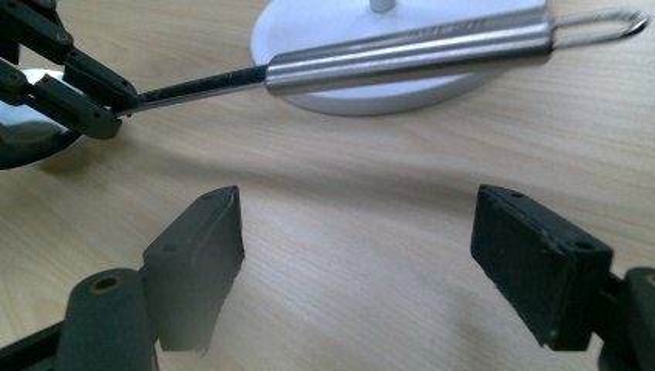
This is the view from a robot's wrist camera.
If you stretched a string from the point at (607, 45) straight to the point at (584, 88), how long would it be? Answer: About 40 millimeters apart.
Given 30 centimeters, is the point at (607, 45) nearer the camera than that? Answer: Yes.
